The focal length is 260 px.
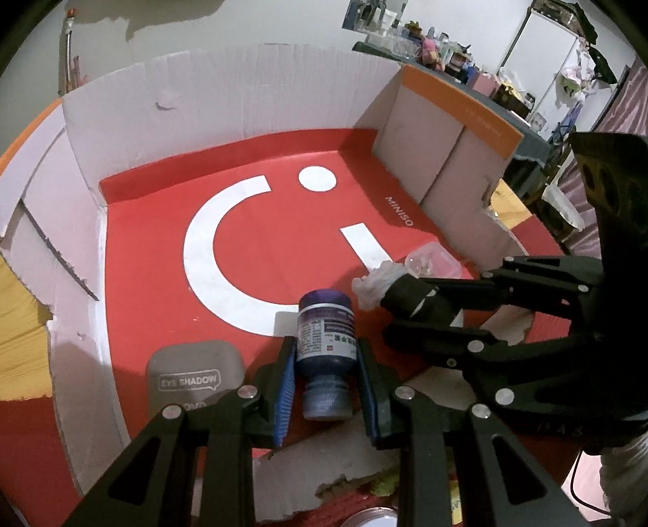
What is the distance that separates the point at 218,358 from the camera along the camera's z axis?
0.098 metres

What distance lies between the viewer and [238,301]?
0.136 meters

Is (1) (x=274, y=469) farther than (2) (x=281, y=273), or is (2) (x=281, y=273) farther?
(2) (x=281, y=273)

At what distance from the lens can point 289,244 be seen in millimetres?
167

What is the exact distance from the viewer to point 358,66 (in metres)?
0.166

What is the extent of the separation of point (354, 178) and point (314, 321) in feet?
0.495

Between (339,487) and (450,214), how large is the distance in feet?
0.677

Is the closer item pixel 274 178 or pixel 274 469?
pixel 274 469

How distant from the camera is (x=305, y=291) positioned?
0.149 m

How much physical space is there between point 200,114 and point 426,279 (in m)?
0.184

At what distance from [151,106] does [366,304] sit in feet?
0.613

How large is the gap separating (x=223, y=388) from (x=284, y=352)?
1.20 inches

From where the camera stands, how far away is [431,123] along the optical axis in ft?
0.594

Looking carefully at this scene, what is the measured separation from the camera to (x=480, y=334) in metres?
0.091

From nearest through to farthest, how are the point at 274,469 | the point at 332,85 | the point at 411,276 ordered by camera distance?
1. the point at 274,469
2. the point at 411,276
3. the point at 332,85

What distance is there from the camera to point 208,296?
5.23 inches

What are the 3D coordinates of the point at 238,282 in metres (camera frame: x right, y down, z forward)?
(-0.050, 0.010, 0.143)

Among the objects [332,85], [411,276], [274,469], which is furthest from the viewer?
[332,85]

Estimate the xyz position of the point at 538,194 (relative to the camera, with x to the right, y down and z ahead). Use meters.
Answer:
(1.916, -0.660, 1.654)

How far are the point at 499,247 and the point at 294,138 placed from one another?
18.9 centimetres

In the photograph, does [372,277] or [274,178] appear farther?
[274,178]

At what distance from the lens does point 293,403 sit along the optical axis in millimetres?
111

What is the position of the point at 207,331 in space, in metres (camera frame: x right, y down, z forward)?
(-0.061, 0.035, 0.122)
